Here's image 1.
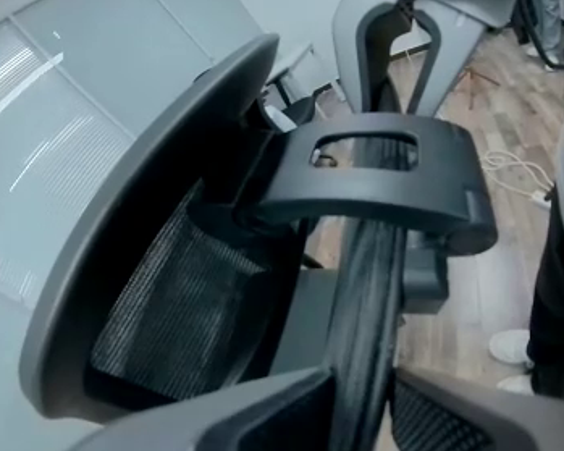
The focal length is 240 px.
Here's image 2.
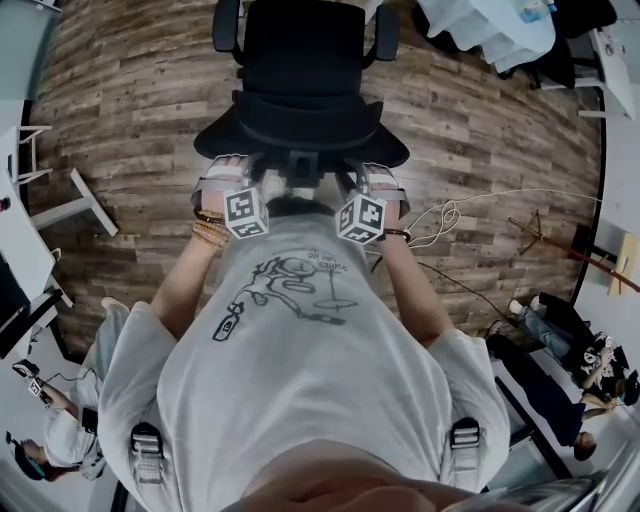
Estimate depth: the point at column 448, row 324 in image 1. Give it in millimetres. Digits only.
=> 838
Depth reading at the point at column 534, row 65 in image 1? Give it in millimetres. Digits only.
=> 1297
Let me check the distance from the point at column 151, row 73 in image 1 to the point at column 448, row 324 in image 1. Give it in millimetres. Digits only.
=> 2615
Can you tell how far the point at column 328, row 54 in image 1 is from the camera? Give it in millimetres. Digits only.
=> 3046
